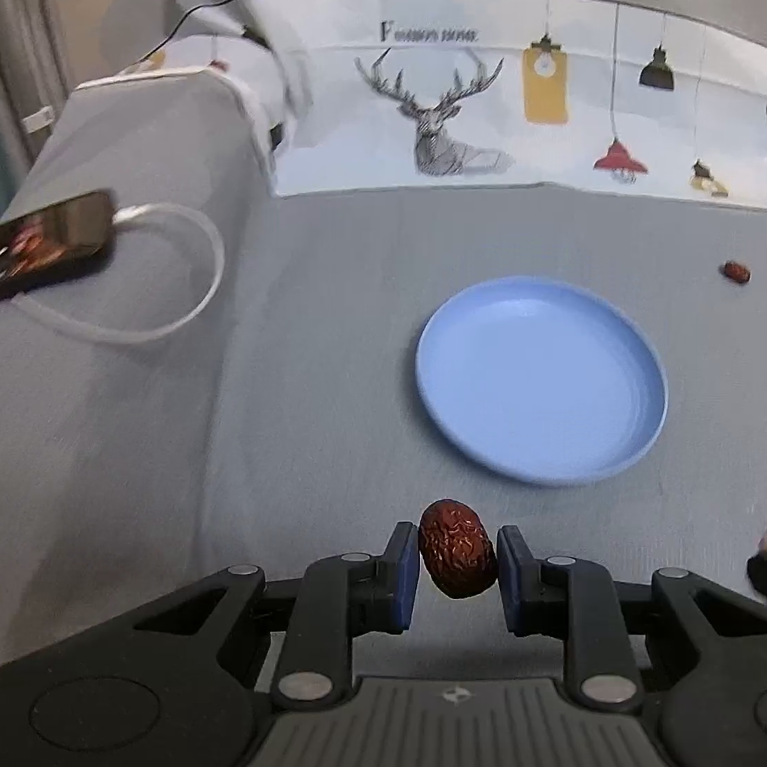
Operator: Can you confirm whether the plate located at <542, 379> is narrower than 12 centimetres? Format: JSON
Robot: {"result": false}
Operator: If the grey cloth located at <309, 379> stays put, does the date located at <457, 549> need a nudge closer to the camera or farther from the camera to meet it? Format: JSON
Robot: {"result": "farther"}
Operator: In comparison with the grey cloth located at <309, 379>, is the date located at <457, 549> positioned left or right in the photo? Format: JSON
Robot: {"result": "right"}
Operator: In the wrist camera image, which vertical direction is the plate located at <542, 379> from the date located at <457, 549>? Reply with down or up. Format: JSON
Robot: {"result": "up"}
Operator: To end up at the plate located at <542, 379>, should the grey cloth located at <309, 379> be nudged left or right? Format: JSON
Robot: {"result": "right"}
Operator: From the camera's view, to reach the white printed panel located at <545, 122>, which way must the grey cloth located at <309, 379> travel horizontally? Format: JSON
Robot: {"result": "right"}
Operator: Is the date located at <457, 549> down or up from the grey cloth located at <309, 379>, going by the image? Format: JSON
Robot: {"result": "down"}
